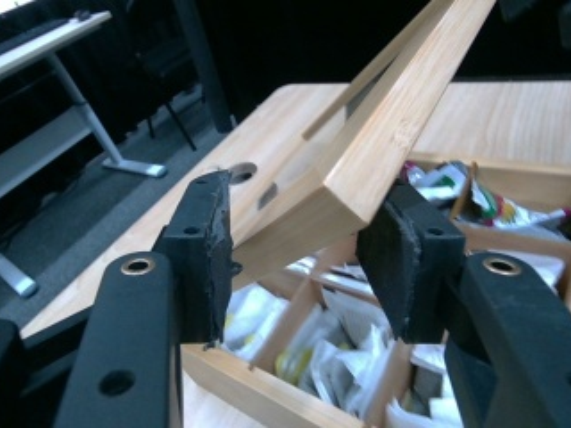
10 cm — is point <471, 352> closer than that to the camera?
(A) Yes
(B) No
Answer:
(A)
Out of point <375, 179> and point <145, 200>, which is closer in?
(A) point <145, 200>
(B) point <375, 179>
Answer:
(B)
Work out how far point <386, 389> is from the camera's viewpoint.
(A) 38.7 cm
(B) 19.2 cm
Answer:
(B)
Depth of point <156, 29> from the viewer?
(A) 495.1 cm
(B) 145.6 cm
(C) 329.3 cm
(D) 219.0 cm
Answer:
(D)
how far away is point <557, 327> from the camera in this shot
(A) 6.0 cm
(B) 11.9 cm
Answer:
(A)
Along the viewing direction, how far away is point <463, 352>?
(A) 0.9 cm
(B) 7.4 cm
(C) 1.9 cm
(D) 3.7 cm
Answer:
(B)
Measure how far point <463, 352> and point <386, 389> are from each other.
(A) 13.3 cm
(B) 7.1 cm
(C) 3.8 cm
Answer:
(A)
